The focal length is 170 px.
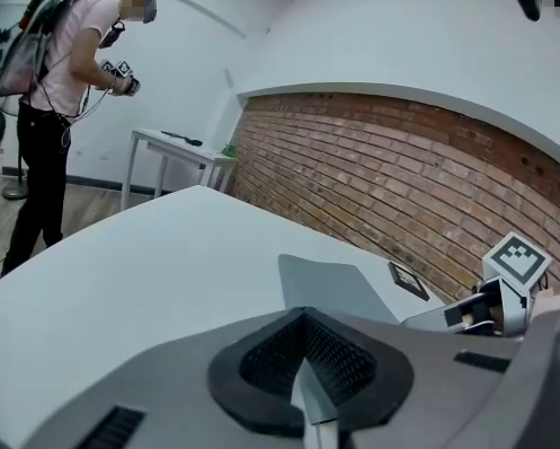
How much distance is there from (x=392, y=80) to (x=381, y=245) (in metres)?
0.730

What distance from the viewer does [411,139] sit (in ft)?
1.855

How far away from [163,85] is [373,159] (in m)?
2.029

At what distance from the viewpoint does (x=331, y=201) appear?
84.8 centimetres

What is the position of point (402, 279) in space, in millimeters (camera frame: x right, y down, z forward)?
(340, 158, 395)

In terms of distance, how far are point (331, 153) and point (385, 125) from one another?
0.319m

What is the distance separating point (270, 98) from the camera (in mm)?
1365

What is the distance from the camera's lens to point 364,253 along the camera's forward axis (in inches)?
19.95

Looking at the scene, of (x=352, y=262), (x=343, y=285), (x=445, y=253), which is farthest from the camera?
(x=445, y=253)

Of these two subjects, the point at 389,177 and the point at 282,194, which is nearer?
the point at 389,177

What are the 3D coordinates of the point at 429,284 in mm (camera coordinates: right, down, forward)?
(569, 241, 493)

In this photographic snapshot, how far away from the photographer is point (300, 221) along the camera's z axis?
3.253ft

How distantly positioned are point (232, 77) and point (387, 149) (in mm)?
1868

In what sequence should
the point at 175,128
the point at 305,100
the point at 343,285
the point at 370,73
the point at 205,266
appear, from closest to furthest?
the point at 205,266, the point at 343,285, the point at 370,73, the point at 305,100, the point at 175,128

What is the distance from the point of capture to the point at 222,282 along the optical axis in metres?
0.194

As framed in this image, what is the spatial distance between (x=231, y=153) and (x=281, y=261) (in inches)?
57.30

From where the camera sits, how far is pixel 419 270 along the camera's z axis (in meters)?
0.529

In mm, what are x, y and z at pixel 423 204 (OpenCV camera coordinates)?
(563, -76, 536)

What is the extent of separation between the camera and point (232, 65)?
145.6 cm

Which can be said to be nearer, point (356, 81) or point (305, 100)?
point (356, 81)

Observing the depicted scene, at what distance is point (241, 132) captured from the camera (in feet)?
5.475

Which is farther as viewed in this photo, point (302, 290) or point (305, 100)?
point (305, 100)

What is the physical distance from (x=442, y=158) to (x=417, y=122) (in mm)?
208
